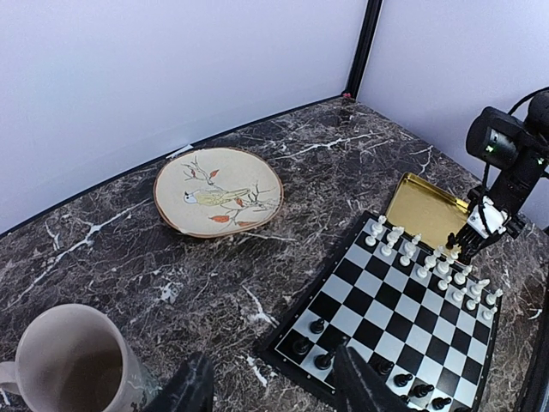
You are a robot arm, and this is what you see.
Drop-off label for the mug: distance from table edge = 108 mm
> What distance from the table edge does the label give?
The label gives 108 mm.
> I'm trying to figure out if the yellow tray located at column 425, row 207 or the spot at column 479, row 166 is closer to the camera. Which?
The yellow tray located at column 425, row 207
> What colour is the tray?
The tray is gold.
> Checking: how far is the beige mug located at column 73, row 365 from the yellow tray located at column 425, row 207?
Approx. 57.6 centimeters
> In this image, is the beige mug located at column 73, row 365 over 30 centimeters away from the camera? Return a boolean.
False
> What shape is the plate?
Round.
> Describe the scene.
A dark marble-patterned tabletop holds a chessboard with black and white pieces, a plate painted with a bird, a mug and a metallic tray. A black robot arm reaches in from the right, and pale panels stand behind the table.
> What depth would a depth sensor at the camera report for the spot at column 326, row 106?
Approx. 73.9 centimeters
